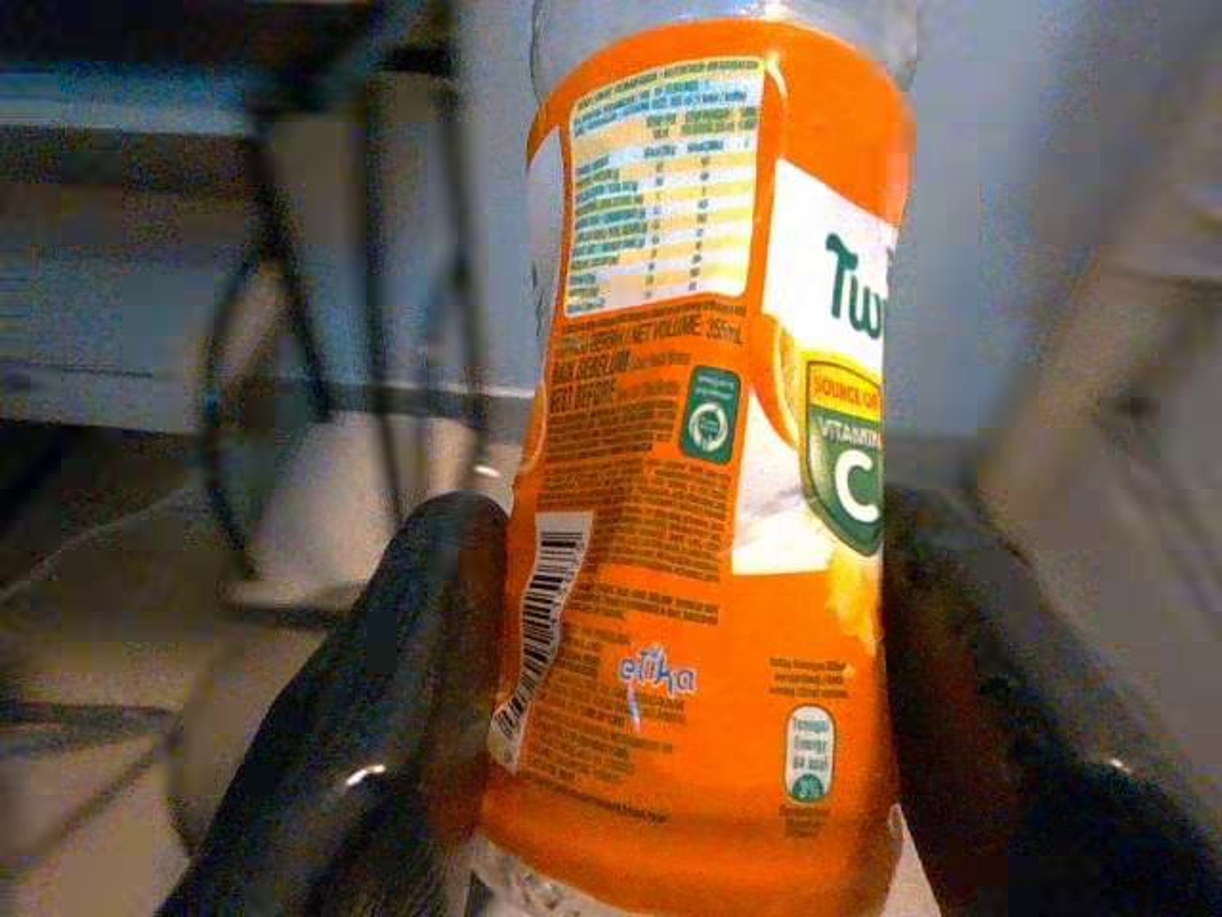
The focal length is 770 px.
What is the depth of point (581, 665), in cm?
7.3
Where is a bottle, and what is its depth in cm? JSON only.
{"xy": [690, 736], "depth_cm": 6.8}
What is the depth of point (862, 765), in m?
0.071
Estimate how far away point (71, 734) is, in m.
0.827
